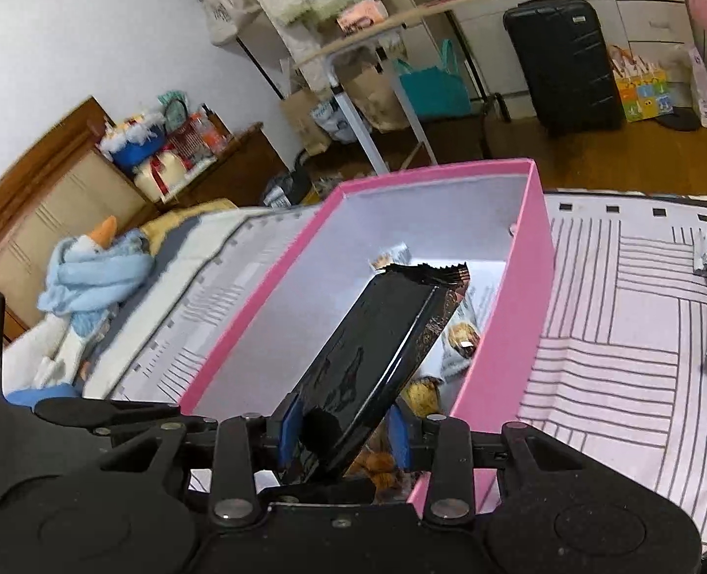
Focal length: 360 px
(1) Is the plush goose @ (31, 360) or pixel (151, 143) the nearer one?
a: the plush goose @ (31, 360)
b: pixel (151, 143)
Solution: a
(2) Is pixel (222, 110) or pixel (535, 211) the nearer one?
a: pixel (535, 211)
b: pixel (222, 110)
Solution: a
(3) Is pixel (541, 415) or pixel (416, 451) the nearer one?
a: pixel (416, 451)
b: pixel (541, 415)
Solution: a
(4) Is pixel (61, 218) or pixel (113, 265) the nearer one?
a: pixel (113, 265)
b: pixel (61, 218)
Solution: a
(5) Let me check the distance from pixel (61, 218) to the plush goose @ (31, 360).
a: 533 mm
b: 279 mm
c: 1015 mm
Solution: a
